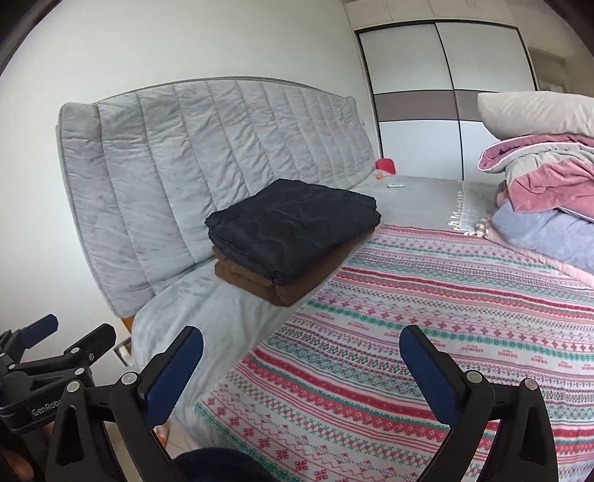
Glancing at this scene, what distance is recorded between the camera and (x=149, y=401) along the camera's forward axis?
0.057 meters

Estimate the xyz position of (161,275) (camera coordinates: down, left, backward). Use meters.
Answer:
(0.089, 0.375, -0.581)

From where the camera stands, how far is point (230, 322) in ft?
1.624

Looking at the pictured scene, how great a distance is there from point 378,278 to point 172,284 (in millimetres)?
558

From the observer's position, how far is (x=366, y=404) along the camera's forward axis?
277mm

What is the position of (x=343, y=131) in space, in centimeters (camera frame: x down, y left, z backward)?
(-67.8, -28.3, -135.3)

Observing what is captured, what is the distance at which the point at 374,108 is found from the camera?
80.54 inches

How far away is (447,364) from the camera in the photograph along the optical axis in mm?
70

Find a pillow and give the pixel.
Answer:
[543,112]

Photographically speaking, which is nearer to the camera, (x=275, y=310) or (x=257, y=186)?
(x=275, y=310)

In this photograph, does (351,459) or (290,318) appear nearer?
(351,459)

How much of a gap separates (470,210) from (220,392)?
107.6 cm

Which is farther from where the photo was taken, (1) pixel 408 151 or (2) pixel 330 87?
(1) pixel 408 151

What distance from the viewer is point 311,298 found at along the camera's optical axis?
537mm

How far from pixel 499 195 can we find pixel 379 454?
0.759m

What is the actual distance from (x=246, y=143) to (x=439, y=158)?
1.881 metres

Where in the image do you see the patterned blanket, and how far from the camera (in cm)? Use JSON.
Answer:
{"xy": [416, 316], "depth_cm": 42.8}

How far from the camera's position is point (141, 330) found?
478 mm

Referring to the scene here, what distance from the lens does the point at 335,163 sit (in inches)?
48.56
